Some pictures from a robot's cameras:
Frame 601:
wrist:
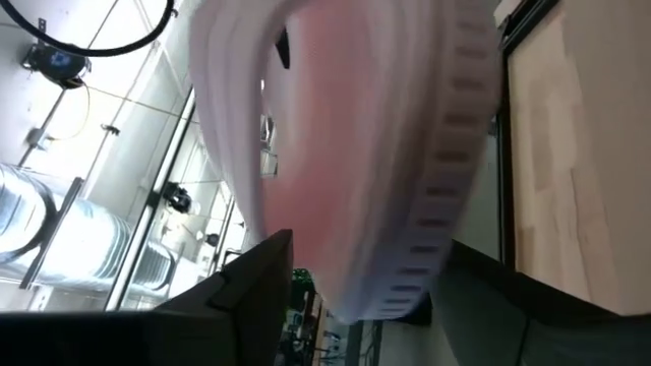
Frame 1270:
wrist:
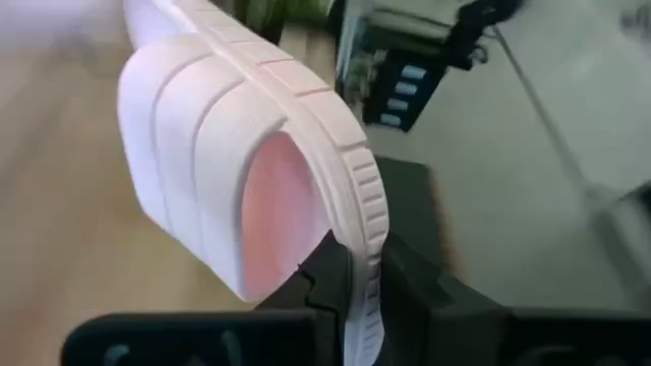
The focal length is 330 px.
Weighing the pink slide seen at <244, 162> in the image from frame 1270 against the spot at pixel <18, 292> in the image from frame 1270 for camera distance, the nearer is the pink slide seen at <244, 162> in the image from frame 1270.
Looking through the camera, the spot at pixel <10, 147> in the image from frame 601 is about 1.98m away.
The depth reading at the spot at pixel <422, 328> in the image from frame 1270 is 0.06m.
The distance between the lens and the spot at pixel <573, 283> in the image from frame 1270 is 1.52m.
